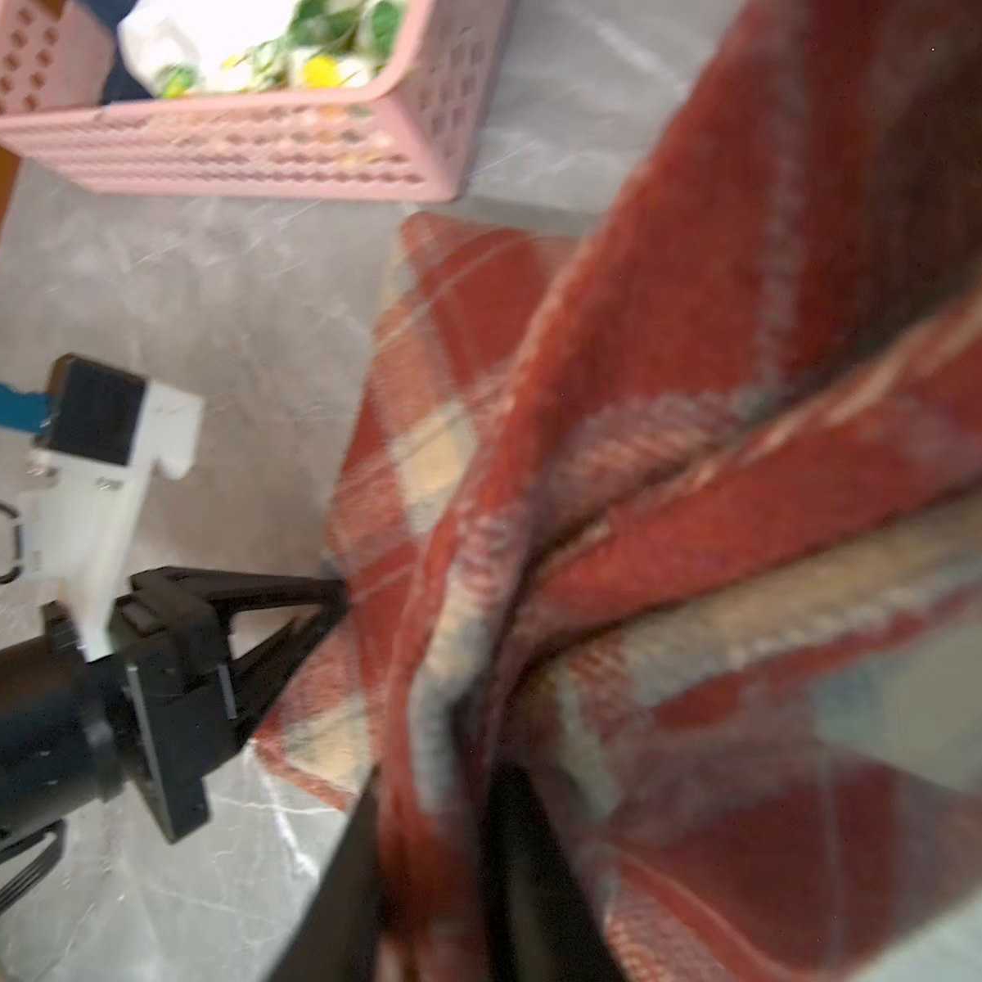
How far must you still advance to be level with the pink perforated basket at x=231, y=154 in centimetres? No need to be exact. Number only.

27

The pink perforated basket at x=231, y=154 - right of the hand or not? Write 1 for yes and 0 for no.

0

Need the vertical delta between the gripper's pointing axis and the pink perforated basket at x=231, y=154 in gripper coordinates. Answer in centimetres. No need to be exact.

up: 10

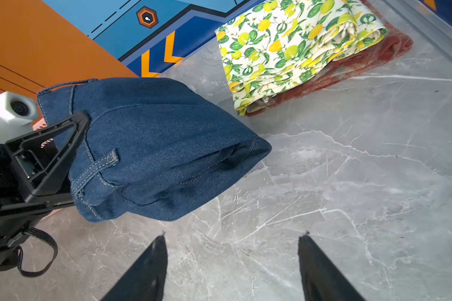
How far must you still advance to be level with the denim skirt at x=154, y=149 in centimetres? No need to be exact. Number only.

11

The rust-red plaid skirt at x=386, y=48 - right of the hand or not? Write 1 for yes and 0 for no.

1

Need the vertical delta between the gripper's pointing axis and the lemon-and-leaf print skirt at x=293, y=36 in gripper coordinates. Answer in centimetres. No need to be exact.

up: 7

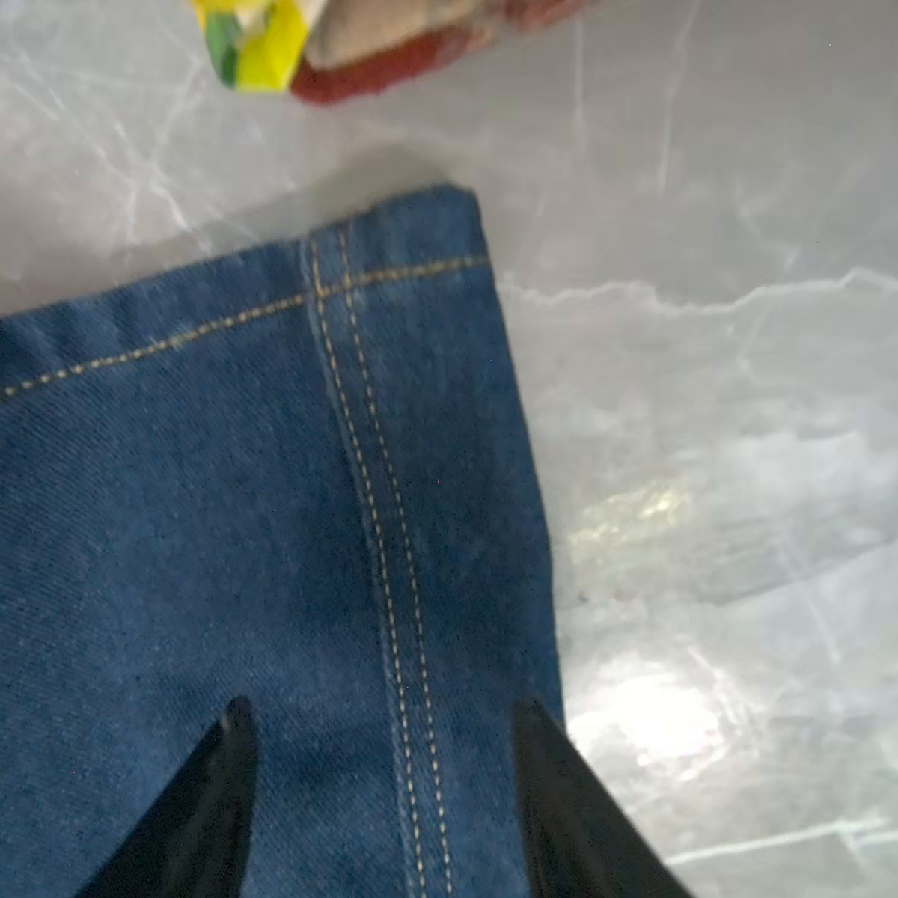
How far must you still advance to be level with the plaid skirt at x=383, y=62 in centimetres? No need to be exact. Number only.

6

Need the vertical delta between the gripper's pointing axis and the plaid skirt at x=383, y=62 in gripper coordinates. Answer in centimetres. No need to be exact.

up: 10

